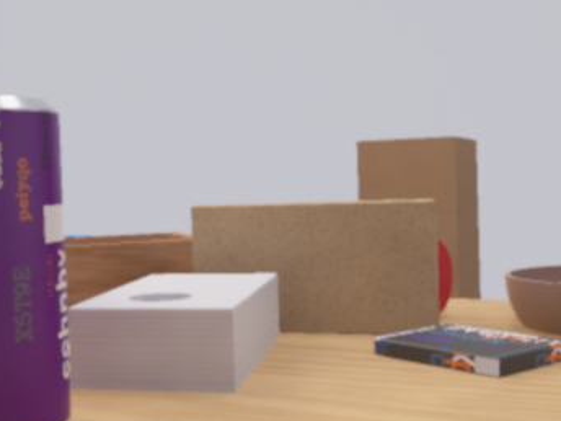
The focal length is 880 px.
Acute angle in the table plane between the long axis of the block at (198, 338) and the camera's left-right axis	82 degrees
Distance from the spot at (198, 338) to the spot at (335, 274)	15.0 cm
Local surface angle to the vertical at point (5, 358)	0 degrees
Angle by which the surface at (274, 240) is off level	90 degrees
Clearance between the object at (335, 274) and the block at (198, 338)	1.2 cm
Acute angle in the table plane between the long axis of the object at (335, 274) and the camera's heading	76 degrees
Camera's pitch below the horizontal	2 degrees
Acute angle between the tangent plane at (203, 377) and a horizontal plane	90 degrees
